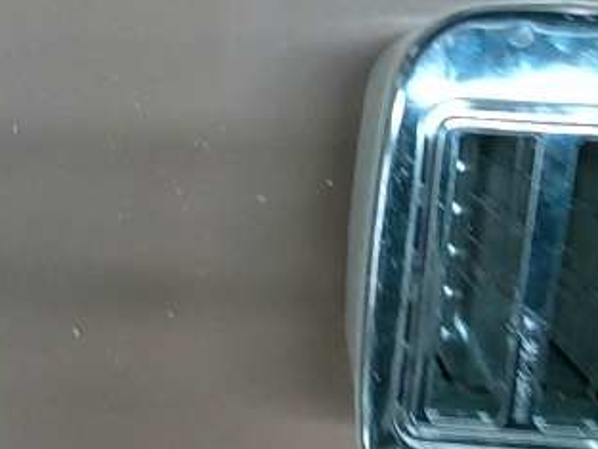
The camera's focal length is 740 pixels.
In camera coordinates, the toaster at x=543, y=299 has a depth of 348 millimetres.
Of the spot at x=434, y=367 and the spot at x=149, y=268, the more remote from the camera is the spot at x=149, y=268.
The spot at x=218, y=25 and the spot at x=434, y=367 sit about 274 millimetres from each other.
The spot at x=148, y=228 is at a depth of 526 millimetres.
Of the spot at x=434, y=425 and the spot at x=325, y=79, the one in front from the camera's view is the spot at x=434, y=425.
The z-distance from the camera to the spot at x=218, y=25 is 498 millimetres.
